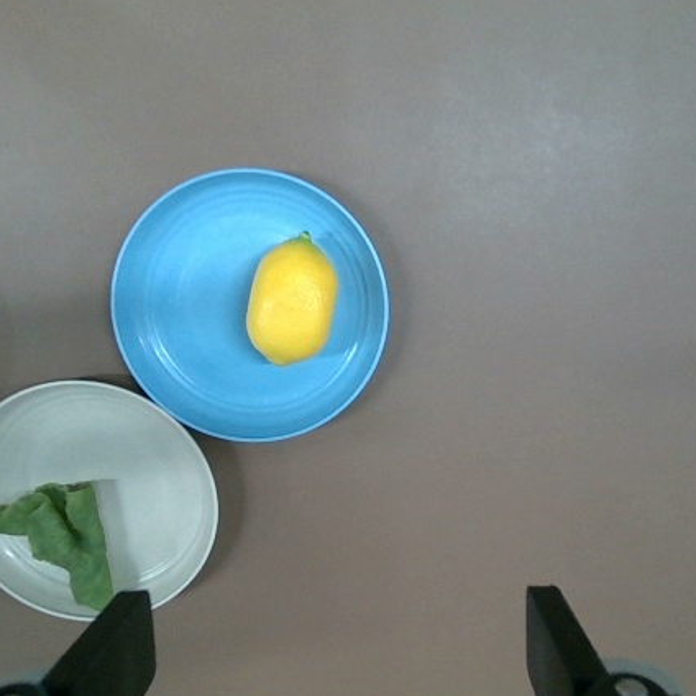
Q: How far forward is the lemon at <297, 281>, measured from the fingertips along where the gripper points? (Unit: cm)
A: Roughly 26.8 centimetres.
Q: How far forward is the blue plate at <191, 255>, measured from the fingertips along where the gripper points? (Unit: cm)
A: Roughly 31.8 centimetres.
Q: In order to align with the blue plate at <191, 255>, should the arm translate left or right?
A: That's left.
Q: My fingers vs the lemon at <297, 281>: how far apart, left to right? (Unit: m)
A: Roughly 0.043 metres to the left.
